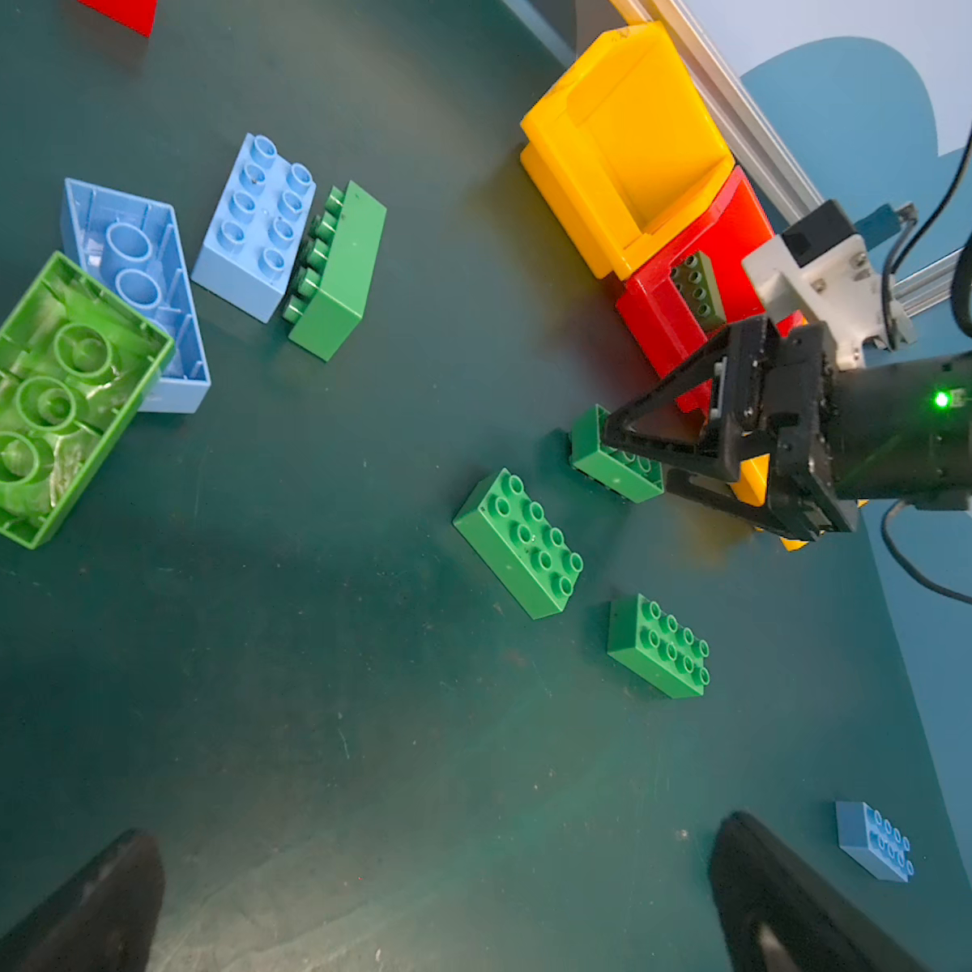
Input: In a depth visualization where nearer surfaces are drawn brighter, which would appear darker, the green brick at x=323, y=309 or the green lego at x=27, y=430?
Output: the green brick
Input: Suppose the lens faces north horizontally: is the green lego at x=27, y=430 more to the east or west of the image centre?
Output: west
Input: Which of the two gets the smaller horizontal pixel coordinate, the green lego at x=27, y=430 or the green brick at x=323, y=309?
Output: the green lego
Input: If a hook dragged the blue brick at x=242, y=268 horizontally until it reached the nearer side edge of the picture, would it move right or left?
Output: left
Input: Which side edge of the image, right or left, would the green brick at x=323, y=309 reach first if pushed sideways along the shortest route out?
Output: left
